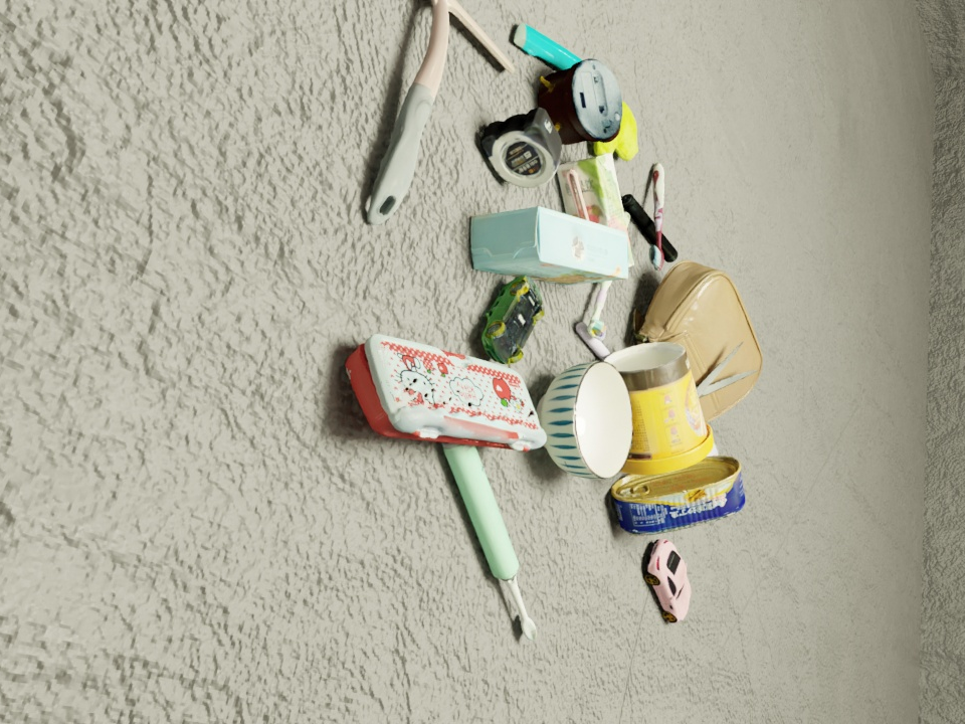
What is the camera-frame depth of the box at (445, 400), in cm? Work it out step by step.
Edge pixels: (348, 376), (539, 421)
Actual size across the line of sight ≈ 15.8 cm
Size in the image = sqrt((539 - 348)^2 + (421 - 376)^2) = 196 px
Focal length ≈ 920 px
Distance = focal length * actual size / size in the image = 920 * 15.8 / 196 = 74.2 cm
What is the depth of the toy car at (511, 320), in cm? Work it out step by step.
Edge pixels: (530, 278), (490, 359)
Actual size across the line of sight ≈ 8.3 cm
Size in the image = sqrt((530 - 490)^2 + (359 - 278)^2) = 90 px
Distance = focal length * actual size / size in the image = 920 * 8.3 / 90 = 84.8 cm
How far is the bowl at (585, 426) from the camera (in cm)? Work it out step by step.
Edge pixels: (585, 363), (585, 478)
Actual size across the line of sight ≈ 11.4 cm
Size in the image = 478 - 363 = 115 px
Distance = focal length * actual size / size in the image = 920 * 11.4 / 115 = 91.2 cm
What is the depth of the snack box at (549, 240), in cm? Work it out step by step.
Edge pixels: (469, 234), (629, 254)
Actual size across the line of sight ≈ 15.4 cm
Size in the image = sqrt((629 - 469)^2 + (254 - 234)^2) = 161 px
Distance = focal length * actual size / size in the image = 920 * 15.4 / 161 = 88.0 cm
